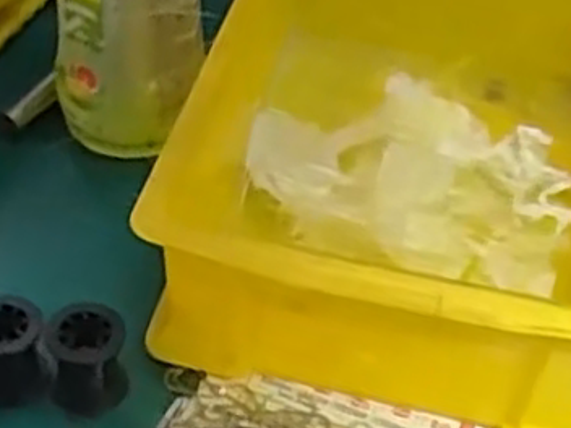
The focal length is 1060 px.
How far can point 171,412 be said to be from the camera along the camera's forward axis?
0.372 m

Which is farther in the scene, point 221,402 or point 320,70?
point 320,70

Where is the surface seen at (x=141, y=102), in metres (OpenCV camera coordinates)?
(-0.060, -0.047, 0.445)

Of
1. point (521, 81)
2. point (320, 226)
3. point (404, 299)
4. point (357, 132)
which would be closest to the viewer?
point (404, 299)

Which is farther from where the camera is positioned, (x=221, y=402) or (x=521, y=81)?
(x=521, y=81)

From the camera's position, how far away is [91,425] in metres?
0.371

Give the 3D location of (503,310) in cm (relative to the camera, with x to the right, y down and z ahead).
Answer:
(6.5, 2.9, 32.5)

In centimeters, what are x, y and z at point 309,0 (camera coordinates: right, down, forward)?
(1.1, -10.0, 50.7)

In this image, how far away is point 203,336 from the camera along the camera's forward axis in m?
0.377

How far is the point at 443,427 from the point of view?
381mm

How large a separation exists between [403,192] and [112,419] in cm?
13.5

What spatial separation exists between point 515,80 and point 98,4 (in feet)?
0.689

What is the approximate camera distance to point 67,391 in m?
0.375

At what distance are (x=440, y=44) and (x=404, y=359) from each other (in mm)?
200

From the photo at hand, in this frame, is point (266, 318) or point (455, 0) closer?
point (266, 318)

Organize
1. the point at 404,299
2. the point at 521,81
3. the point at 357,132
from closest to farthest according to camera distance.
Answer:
1. the point at 404,299
2. the point at 357,132
3. the point at 521,81

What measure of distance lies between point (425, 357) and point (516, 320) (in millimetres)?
48

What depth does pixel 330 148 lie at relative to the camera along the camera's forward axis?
459 millimetres

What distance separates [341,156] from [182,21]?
0.088 m

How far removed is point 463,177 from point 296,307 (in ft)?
0.404

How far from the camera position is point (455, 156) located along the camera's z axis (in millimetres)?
445

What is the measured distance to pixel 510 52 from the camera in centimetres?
51.5

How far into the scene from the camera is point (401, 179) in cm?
41.0
